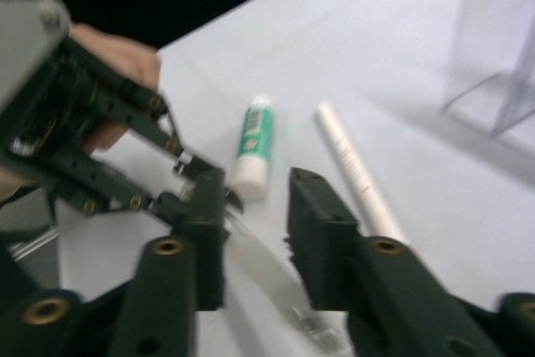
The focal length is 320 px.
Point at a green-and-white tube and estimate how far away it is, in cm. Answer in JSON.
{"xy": [254, 146], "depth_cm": 24.0}
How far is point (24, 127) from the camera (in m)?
0.140
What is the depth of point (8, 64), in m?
0.104
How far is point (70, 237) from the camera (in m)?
0.277
